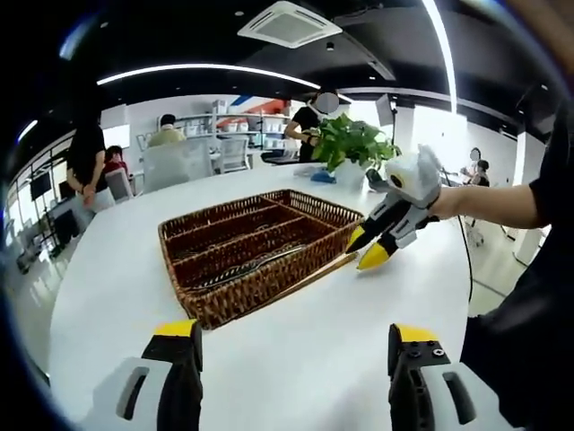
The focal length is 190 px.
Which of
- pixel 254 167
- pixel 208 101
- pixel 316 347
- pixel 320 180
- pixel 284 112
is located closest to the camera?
pixel 316 347

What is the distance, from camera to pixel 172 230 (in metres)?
0.332

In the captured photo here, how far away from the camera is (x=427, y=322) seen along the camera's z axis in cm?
18.9

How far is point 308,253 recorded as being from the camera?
0.260 m

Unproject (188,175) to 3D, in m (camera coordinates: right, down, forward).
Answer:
(-0.656, -0.340, 0.980)

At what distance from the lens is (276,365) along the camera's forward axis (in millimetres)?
155

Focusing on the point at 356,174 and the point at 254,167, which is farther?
the point at 254,167

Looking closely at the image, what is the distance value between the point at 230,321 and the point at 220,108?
4.977 metres

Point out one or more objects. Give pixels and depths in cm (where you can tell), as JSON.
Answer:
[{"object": "thin wooden-handled utensil", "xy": [305, 284], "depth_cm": 26.6}, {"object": "round white table", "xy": [108, 269]}, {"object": "potted green plant", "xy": [352, 144], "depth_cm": 64.7}, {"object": "brown wicker tray", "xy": [218, 310], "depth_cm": 18.1}]

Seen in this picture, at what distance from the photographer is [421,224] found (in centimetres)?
23.6

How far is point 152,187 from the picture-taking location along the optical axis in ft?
2.798

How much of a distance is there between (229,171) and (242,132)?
1.969 m

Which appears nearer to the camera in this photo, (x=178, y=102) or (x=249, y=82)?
(x=178, y=102)

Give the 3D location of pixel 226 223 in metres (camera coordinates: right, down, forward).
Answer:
(-0.133, -0.016, 0.339)

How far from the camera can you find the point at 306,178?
36.08 inches

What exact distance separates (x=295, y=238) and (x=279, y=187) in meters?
0.443

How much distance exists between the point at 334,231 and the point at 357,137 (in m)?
0.502

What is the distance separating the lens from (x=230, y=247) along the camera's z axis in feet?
0.872
